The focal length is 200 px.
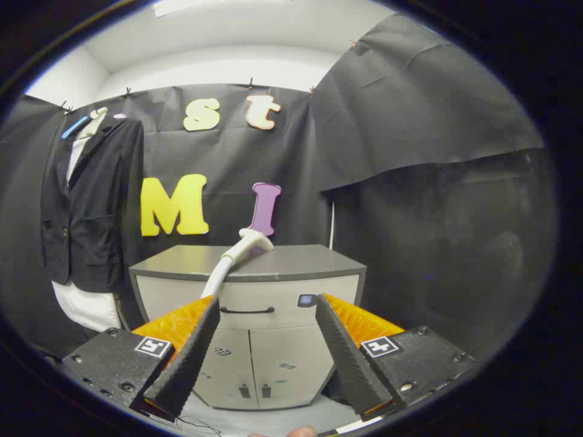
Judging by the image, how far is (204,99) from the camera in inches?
32.90

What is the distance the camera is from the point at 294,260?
497 millimetres

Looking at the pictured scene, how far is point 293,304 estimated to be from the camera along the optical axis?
379 mm

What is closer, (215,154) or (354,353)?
(354,353)

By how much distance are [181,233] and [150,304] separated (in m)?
0.563

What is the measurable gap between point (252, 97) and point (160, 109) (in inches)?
22.24

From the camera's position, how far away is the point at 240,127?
89.8 centimetres

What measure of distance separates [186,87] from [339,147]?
102.7cm

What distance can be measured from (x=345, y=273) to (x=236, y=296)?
9.24 inches

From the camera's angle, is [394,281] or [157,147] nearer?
[394,281]

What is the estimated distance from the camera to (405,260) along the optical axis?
19.62 inches

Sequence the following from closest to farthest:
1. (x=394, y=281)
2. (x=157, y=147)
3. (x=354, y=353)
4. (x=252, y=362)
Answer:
(x=354, y=353) < (x=252, y=362) < (x=394, y=281) < (x=157, y=147)

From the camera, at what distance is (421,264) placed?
0.442 m

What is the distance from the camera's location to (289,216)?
3.299 ft

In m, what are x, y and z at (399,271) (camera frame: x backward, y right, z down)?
(-0.518, 0.338, 0.182)

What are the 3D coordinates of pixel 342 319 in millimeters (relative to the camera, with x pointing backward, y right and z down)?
(-107, 35, 74)

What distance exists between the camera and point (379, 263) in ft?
1.994

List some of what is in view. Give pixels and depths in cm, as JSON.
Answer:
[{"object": "cabinet", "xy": [303, 266], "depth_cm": 43.2}]
